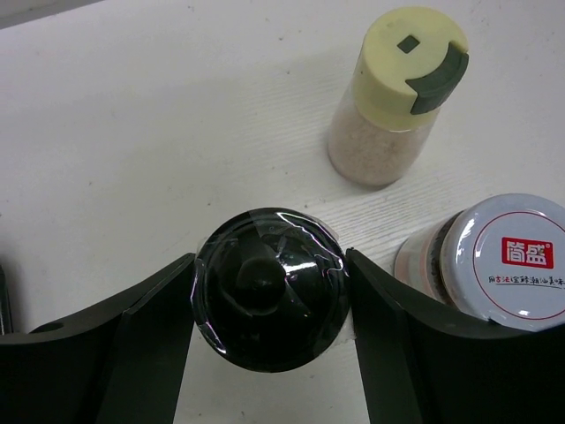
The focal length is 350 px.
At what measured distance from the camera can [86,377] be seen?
0.208 ft

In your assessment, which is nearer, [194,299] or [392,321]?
[392,321]

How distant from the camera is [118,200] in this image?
25.6cm

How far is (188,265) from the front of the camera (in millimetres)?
128

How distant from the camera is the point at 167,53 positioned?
28.3 cm

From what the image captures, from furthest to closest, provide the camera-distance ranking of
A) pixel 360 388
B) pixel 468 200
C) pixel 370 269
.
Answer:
1. pixel 468 200
2. pixel 360 388
3. pixel 370 269

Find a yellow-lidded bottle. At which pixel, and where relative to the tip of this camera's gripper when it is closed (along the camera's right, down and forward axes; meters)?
[397, 88], offset (0.054, -0.074, 0.001)

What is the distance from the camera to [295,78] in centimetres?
27.2

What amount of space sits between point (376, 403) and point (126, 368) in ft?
0.228

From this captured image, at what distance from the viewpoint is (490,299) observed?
13.9 cm

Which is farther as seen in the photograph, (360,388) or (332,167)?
(332,167)

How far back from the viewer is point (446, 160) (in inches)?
9.92

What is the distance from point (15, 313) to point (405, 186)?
0.289 m

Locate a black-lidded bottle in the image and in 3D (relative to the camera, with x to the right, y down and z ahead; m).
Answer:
(269,291), at (-0.005, 0.024, 0.111)

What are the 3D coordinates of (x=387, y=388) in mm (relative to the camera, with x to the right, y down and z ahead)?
(26, 44, 88)

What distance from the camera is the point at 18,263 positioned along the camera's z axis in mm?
248

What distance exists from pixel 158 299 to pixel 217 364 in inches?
5.86

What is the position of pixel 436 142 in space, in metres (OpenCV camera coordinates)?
(0.113, -0.054, 0.255)

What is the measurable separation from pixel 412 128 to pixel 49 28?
31.2 cm
